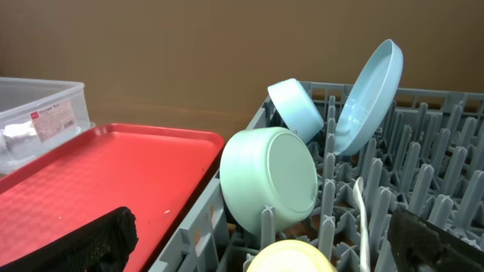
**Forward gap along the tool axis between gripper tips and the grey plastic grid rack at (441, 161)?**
approximately 263mm

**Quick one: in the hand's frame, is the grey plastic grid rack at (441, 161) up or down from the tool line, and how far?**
down 144mm

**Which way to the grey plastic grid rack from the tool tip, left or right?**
right

